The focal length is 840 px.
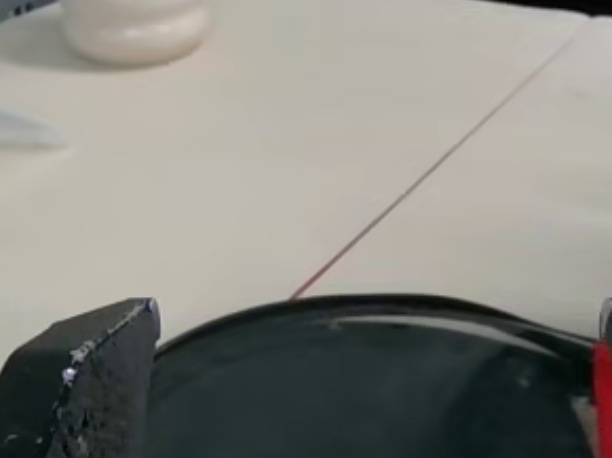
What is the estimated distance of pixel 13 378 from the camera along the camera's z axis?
7.3cm

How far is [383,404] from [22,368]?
0.651 ft

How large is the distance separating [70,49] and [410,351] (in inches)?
15.66

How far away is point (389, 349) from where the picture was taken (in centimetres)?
28.2

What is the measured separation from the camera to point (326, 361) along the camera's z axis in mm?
278

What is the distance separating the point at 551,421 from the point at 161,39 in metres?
0.383

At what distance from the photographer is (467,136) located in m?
0.454

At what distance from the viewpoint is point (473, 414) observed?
0.839 feet

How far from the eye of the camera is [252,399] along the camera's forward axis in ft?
0.865

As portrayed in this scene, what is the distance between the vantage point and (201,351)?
28.4cm

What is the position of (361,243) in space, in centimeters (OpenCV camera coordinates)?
(2.4, 0.7, 35.7)

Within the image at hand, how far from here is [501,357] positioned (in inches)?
10.93

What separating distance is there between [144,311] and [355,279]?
237 mm

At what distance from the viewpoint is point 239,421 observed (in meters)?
0.256

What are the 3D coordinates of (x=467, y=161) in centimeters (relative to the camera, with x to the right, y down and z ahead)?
(8.2, -3.4, 42.4)

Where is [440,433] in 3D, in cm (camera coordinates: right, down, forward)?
(4.0, 6.2, 24.9)
